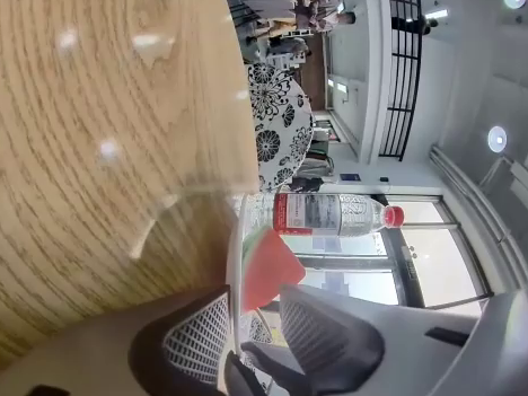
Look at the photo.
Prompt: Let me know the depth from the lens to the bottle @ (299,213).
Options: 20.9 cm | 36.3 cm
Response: 20.9 cm

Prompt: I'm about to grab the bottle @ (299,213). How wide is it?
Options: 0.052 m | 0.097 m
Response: 0.052 m

